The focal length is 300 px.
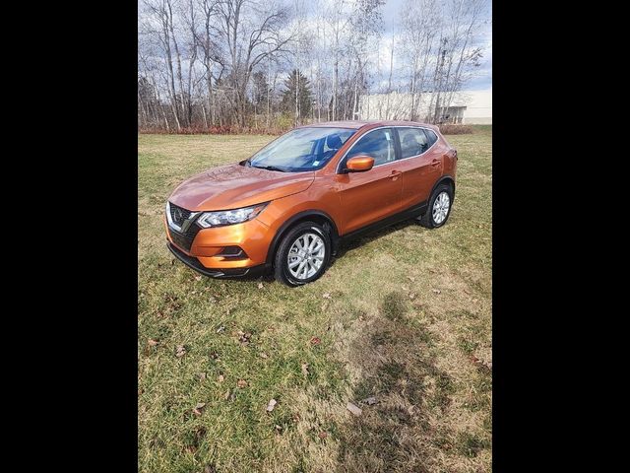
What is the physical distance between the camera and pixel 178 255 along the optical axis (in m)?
3.15

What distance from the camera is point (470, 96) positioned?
30703 millimetres

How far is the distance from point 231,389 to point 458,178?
922cm

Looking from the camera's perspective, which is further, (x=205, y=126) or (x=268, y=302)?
(x=205, y=126)

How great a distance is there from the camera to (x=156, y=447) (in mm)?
1784

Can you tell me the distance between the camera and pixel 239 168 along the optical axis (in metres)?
3.78

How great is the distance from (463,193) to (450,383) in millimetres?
6312

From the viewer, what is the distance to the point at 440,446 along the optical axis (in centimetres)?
175

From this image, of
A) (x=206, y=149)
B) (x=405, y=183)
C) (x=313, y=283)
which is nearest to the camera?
(x=313, y=283)

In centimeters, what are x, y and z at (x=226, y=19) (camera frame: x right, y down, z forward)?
(-690, -1699, 2355)

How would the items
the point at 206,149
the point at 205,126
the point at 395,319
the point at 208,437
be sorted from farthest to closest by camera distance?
the point at 205,126 → the point at 206,149 → the point at 395,319 → the point at 208,437

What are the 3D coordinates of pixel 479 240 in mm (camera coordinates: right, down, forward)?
(2552, 69, 4656)

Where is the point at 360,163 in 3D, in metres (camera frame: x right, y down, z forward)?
(0.49, -0.78, 3.20)

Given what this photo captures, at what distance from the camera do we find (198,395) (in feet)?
6.93

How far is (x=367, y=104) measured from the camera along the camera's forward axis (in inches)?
1172

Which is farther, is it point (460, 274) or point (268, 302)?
point (460, 274)

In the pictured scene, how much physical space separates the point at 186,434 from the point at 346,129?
3421 millimetres

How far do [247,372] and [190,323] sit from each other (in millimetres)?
880

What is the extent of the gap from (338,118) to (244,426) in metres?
29.3

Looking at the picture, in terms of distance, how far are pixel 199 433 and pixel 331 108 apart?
30183mm

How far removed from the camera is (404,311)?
2.96m

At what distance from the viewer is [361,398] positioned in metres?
2.06

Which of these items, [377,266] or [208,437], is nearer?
[208,437]
